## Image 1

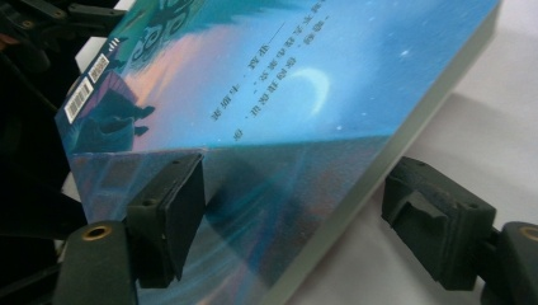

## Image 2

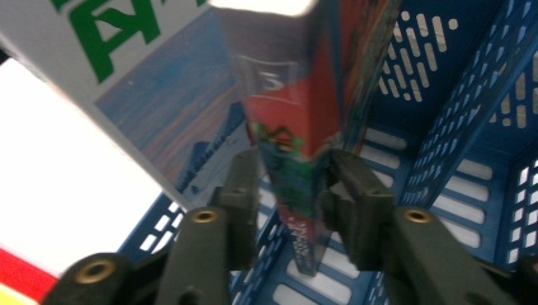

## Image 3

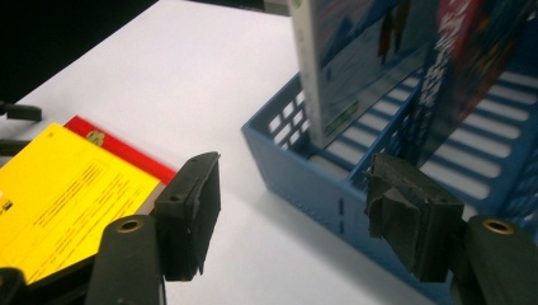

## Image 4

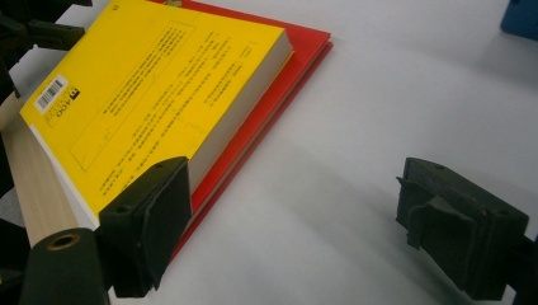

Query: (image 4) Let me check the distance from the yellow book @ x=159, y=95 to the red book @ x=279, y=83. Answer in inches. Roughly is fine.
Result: roughly 3 in
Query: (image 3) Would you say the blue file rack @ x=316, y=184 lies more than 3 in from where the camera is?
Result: yes
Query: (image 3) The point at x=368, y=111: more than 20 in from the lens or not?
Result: no
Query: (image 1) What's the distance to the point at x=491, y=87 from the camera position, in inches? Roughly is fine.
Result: roughly 4 in
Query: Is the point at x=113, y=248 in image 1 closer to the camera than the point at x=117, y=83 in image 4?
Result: yes
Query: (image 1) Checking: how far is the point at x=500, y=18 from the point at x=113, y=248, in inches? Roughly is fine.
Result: roughly 7 in
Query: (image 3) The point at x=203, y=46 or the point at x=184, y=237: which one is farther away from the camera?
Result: the point at x=203, y=46
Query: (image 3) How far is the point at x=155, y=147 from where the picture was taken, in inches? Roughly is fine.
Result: roughly 13 in
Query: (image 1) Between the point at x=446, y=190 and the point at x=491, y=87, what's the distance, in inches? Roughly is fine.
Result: roughly 3 in
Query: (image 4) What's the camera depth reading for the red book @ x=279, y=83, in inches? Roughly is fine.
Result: roughly 6 in
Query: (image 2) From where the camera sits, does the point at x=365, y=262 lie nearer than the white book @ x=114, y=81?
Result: yes
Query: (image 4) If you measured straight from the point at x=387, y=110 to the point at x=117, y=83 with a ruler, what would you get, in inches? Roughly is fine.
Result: roughly 7 in
